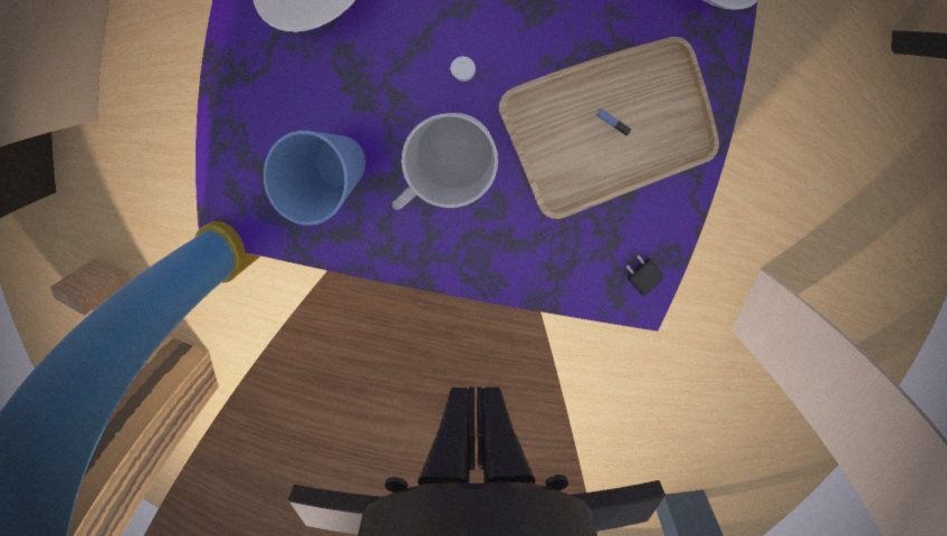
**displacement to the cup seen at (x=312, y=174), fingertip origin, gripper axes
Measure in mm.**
186 millimeters to the left; 39 millimeters up; 305 millimeters forward

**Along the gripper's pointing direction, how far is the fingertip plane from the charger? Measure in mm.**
305 millimeters

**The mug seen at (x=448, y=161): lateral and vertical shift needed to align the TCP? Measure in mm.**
27 millimeters to the left; 45 millimeters up

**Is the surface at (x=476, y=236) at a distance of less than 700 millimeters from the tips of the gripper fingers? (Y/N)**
Y

